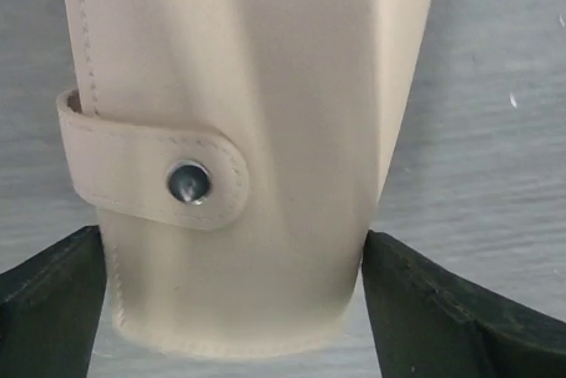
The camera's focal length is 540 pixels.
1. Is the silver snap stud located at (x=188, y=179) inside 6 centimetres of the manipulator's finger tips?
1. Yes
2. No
1
